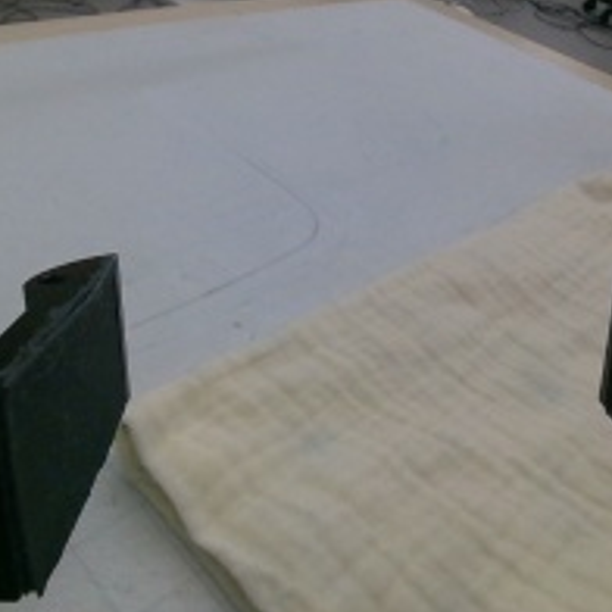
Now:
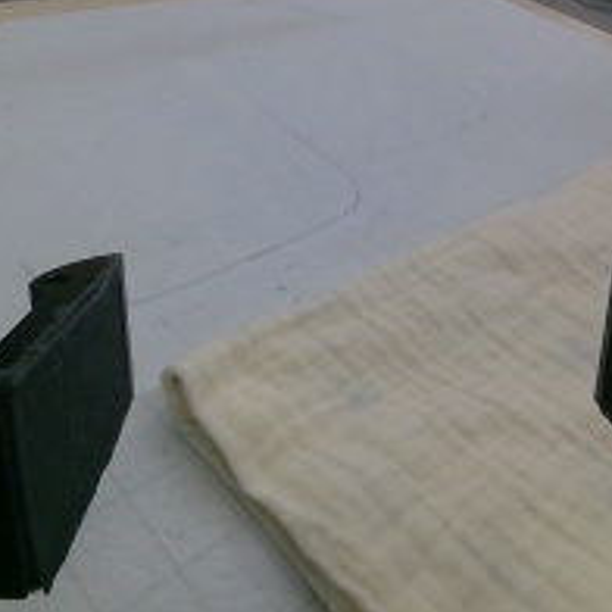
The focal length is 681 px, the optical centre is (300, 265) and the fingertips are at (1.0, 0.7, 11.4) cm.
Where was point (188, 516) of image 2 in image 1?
[138, 569]
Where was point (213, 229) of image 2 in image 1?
[168, 265]
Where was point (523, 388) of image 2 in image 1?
[478, 424]
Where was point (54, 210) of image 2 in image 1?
[5, 248]
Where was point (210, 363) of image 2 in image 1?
[160, 408]
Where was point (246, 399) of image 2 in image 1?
[197, 445]
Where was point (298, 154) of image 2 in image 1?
[257, 185]
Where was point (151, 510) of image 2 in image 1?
[99, 563]
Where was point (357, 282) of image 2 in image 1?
[313, 318]
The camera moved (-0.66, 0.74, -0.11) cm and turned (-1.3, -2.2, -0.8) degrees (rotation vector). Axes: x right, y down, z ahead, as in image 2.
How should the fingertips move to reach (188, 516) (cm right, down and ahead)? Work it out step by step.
In image 1: (138, 569)
Lens distortion: small
Without the rotation = (138, 569) rotated by (1.3, 2.2, 0.8) degrees = (163, 546)
Parallax in y = 546 - 516 = 30 px
Pixels from centre = 546 - 265 = 281 px
Depth = (focal length * move down - pixels from centre * move ahead) / parallax = (681 * 0.74 - 281 * (-0.11)) / 30 = (503.94 - (-30.91)) / 30 = 534.85 / 30 = 17.8 cm
Right of the camera = (x - centre x) * depth / focal length = (188 - 300) * 17.8 / 681 = -2.9 cm
Down from the camera = (y - centre y) * depth / focal length = (516 - 265) * 17.8 / 681 = 6.6 cm
From the fingertips = (right, down, depth) - fingertips = (-2.9, 6.6, 17.8) - (1.0, 0.7, 11.4) = (-3.9, 5.9, 6.4) cm
Would closing now pinch that exact spot? no
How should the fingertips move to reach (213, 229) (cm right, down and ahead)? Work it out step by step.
In image 1: (168, 265)
Lens distortion: small
Without the rotation = (168, 265) rotated by (1.3, 2.2, 0.8) degrees = (195, 248)
Parallax in y = 248 - 229 = 19 px
Pixels from centre = 248 - 265 = -17 px
Depth = (focal length * move down - pixels from centre * move ahead) / parallax = (681 * 0.74 - (-17) * (-0.11)) / 19 = (503.94 - 1.87) / 19 = 502.07 / 19 = 26.4 cm
Right of the camera = (x - centre x) * depth / focal length = (213 - 300) * 26.4 / 681 = -3.4 cm
Down from the camera = (y - centre y) * depth / focal length = (229 - 265) * 26.4 / 681 = -1.4 cm
From the fingertips = (right, down, depth) - fingertips = (-3.4, -1.4, 26.4) - (1.0, 0.7, 11.4) = (-4.4, -2.1, 15.0) cm
Would closing now pinch that exact spot? no
